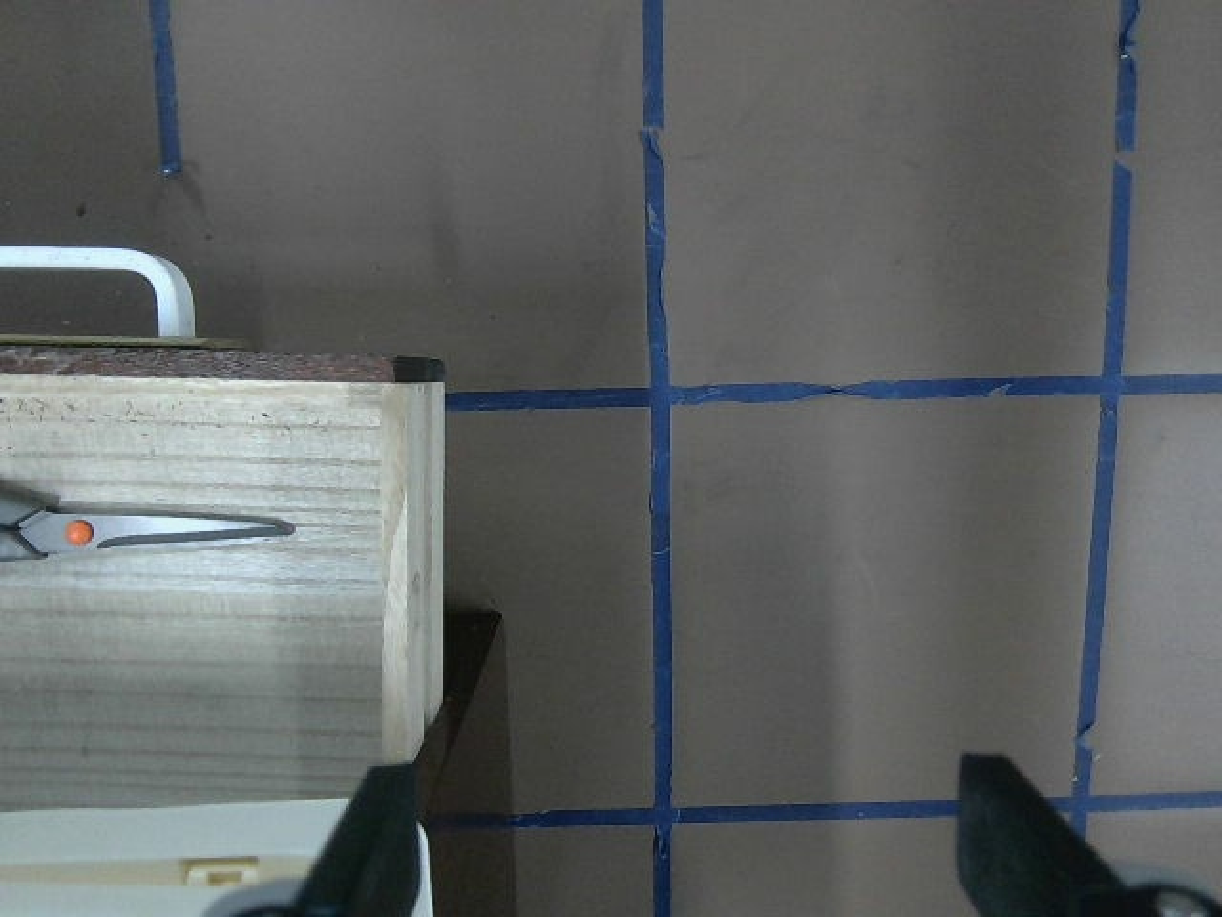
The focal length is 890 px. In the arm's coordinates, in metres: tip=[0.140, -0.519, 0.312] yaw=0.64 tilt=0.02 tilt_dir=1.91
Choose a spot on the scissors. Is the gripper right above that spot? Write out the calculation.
Scissors: at (35, 530)
Where the gripper would land: (636, 508)
Offset right in the picture ≈ -0.240 m
Offset up in the picture ≈ 0.016 m, after correcting for the viewing angle (in raw pixels, the point is below the landing spot)
Picture right, in the arm's axes = (cos(yaw), sin(yaw)) = (cos(0.64), sin(0.64)) = (0.802, 0.597)
Picture up, in the arm's axes = (-sin(yaw), cos(yaw)) = (-0.597, 0.802)
Move = offset right × picture right + offset up × picture up = -0.240 × (0.802, 0.597) + 0.016 × (-0.597, 0.802) = (-0.202, -0.130) m
Target = tip + move = (0.140, -0.519) + (-0.202, -0.130) = (-0.062, -0.649) m
Length of the move = √((-0.202)² + (-0.130)²) = 0.240 m
Lined up (within 0.02 m)? 0.240 ≥ 0.02, so no
